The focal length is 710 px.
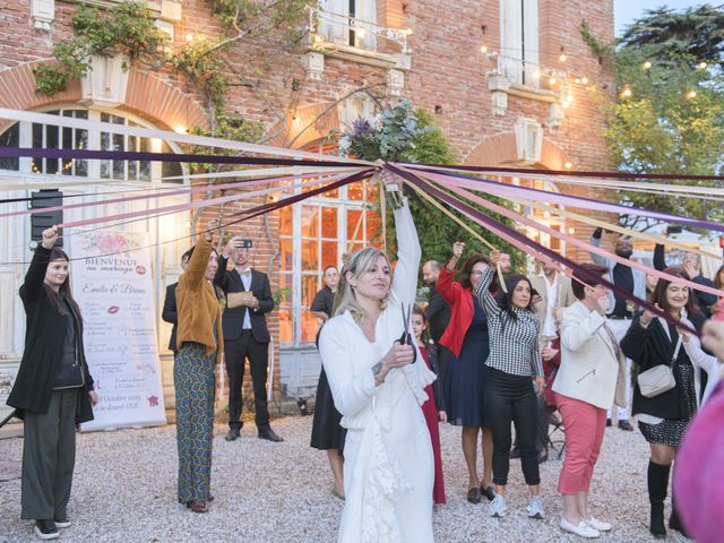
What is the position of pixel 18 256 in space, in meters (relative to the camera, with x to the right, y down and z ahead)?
(-3.83, -0.17, 7.93)

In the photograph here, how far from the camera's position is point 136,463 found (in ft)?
21.7

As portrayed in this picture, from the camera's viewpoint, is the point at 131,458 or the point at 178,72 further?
the point at 178,72

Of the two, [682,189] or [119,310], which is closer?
[682,189]

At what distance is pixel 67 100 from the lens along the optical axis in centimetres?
812

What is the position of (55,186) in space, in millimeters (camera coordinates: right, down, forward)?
(-1382, -386, 3213)

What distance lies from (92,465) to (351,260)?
13.9 feet

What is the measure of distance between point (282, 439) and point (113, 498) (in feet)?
7.62

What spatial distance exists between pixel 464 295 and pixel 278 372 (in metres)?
4.35

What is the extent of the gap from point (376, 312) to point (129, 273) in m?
5.58

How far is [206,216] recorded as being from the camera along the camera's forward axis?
8.92 meters

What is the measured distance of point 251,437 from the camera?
7.77 metres

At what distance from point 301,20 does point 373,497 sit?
7991 millimetres

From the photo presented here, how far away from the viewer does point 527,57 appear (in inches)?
494

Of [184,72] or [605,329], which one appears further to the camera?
[184,72]

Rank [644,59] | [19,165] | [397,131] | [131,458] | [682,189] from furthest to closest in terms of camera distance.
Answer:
1. [644,59]
2. [19,165]
3. [131,458]
4. [397,131]
5. [682,189]

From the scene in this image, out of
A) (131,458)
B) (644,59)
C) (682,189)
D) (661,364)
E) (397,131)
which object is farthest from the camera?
(644,59)

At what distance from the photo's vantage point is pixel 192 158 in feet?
10.4

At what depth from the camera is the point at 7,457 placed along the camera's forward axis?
6793 millimetres

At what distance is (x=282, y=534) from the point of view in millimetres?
4762

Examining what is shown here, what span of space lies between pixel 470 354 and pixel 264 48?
18.8ft

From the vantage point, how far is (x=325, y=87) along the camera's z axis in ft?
32.9

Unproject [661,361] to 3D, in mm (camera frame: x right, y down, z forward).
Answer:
(1970, 592, 4684)
